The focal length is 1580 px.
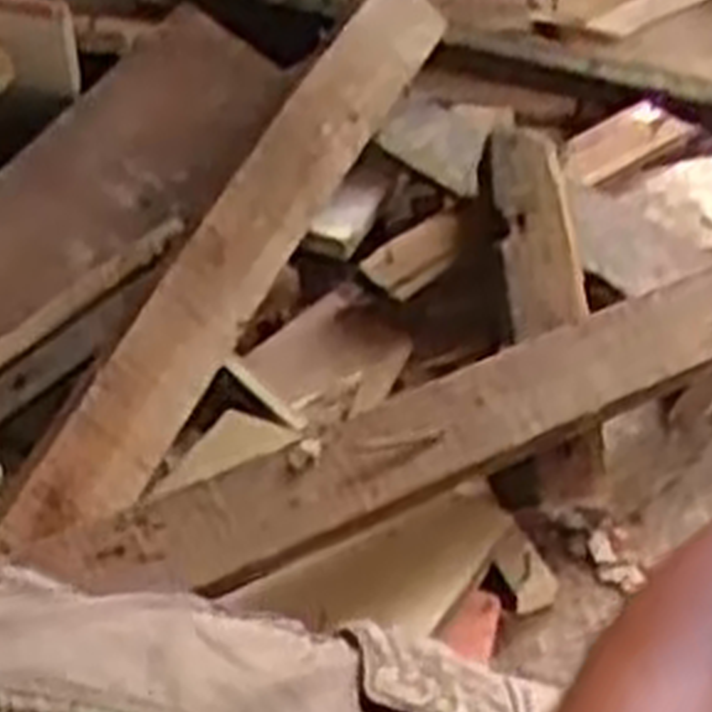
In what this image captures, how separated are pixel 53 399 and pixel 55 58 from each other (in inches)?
9.55

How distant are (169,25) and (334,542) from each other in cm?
50.0

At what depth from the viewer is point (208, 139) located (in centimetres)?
116.2

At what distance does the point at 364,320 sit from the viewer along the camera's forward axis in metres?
1.134

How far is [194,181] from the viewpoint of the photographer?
1.107m

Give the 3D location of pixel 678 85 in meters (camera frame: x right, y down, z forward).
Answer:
(0.254, -0.213, 1.319)

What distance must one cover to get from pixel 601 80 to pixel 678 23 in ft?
0.390

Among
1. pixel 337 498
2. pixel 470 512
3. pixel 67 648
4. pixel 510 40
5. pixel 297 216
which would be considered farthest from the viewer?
pixel 510 40

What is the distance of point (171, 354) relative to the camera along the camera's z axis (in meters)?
0.981

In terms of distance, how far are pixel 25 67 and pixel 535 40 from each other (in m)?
0.450

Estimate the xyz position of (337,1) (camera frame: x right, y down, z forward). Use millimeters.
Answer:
(-17, -279, 1282)

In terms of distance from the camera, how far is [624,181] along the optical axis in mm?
1223

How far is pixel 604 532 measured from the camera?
1.017m

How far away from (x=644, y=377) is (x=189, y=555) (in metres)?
0.338

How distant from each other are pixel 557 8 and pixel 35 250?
52.2 centimetres

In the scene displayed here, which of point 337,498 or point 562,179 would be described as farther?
point 562,179

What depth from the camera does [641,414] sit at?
1.093 metres

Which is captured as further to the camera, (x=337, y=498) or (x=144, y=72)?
(x=144, y=72)

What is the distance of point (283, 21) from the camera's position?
126.4cm

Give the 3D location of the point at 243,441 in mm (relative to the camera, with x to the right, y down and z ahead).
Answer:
(-74, 56, 1031)

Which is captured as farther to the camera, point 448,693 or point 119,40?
point 119,40

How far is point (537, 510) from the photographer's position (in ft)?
3.270

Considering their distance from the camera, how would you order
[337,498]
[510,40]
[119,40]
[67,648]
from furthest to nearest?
1. [510,40]
2. [119,40]
3. [337,498]
4. [67,648]
